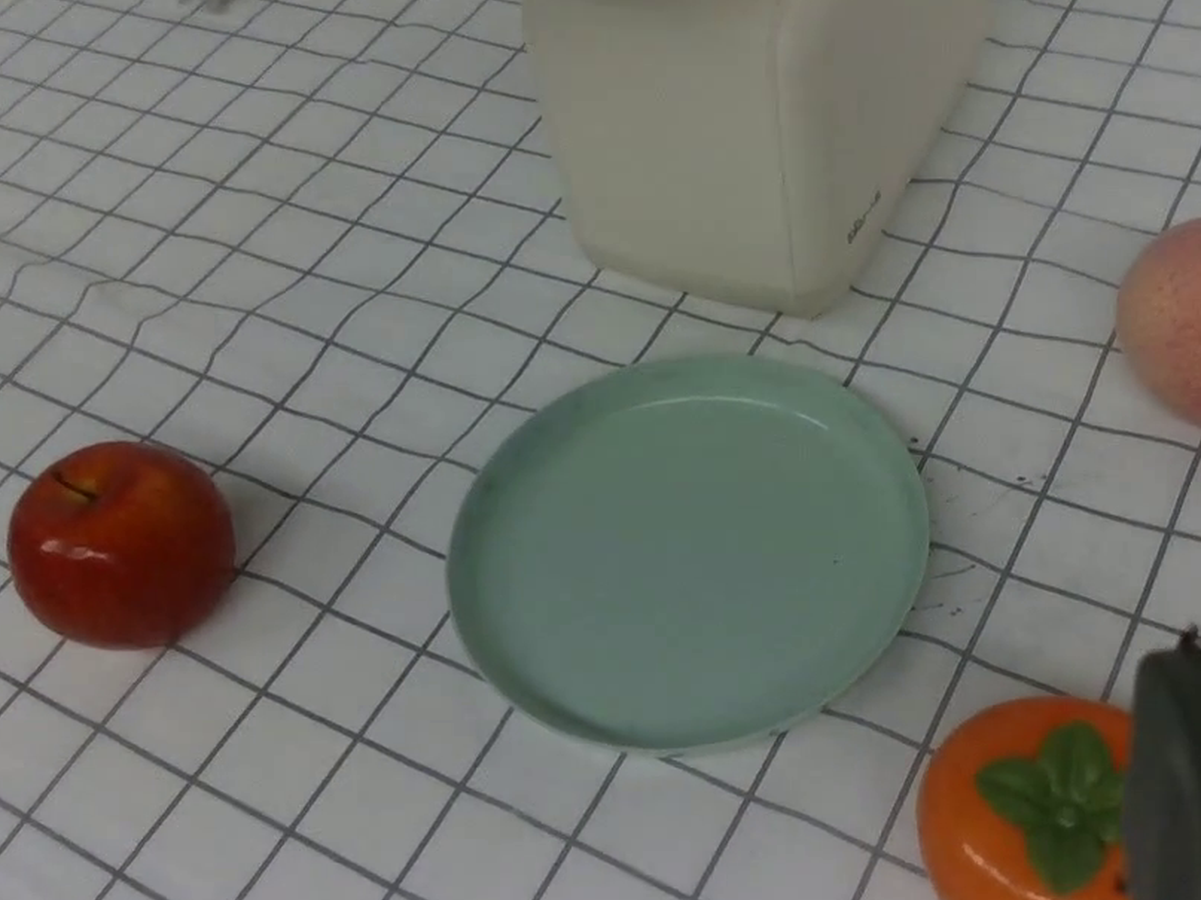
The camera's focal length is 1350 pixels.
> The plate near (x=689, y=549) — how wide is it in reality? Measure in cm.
My estimate is 18.6 cm.
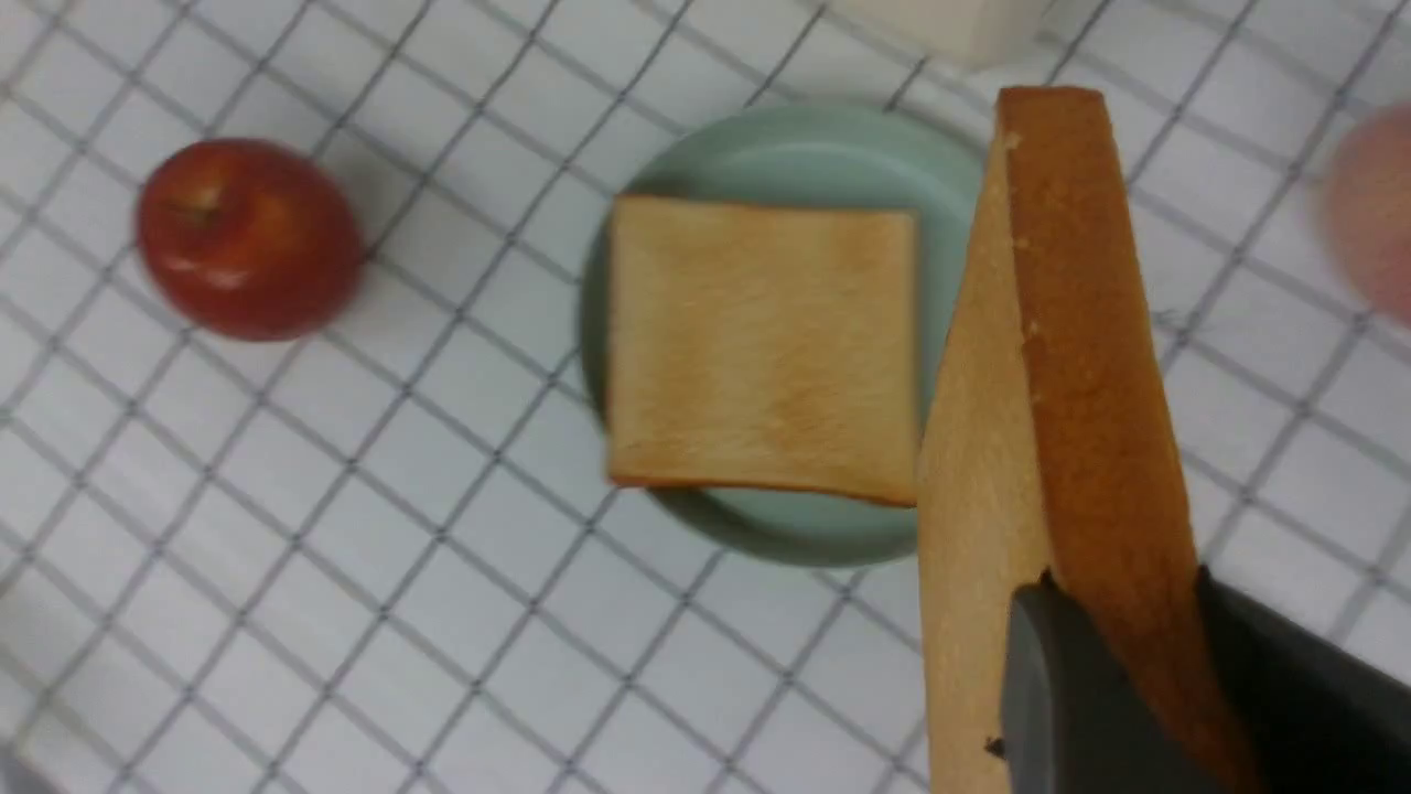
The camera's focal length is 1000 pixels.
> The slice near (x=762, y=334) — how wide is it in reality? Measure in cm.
My estimate is 11.4 cm.
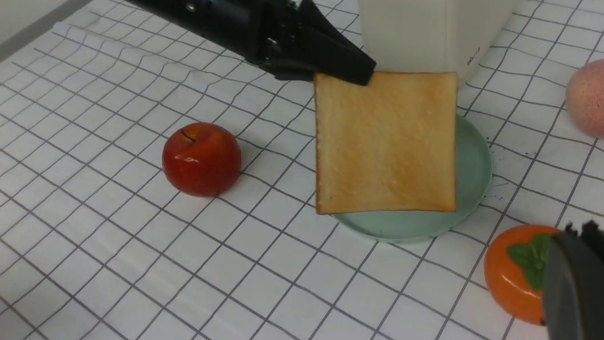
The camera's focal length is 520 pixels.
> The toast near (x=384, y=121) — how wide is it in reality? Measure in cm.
My estimate is 11.5 cm.
